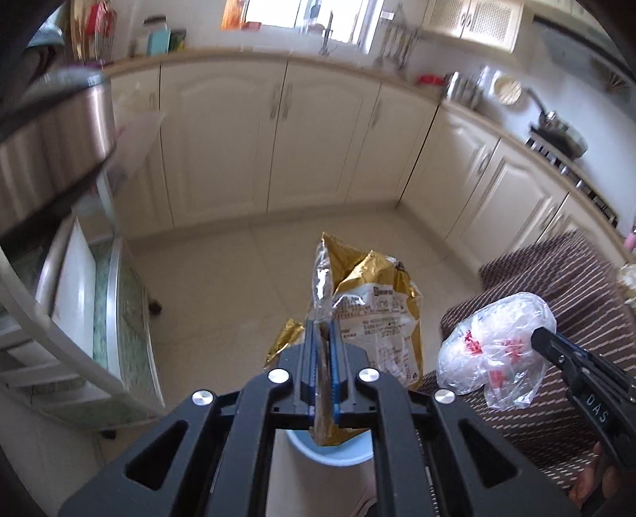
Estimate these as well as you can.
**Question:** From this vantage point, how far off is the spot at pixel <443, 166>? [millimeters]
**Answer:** Roughly 1117 millimeters.

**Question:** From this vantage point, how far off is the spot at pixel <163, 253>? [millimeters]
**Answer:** Roughly 879 millimeters.

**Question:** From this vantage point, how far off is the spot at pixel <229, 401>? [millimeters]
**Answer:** Roughly 70 millimeters.

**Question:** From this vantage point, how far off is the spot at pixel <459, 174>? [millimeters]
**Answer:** Roughly 1047 millimeters.

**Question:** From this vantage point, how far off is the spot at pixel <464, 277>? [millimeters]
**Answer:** Roughly 1159 millimeters.

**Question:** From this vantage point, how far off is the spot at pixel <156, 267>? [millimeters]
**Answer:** Roughly 830 millimeters.

